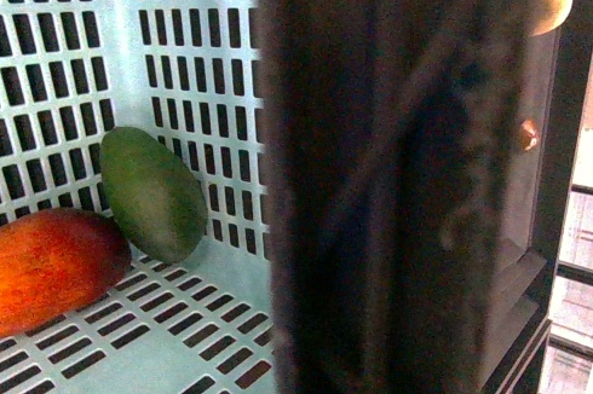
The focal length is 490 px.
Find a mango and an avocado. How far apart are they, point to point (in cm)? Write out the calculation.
Mango: at (18, 272), depth: about 25.5 cm
Avocado: at (150, 193), depth: about 29.5 cm
Difference across the image: about 7.3 cm
Depth difference = 29.5 - 25.5 = 4.0 cm
Straight-line distance = sqrt(difference across the image^2 + depth difference^2) = sqrt(7.3^2 + 4.0^2) = 8.3 cm
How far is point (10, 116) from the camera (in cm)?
27.3
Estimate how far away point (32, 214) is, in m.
0.286
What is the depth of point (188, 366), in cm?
26.4
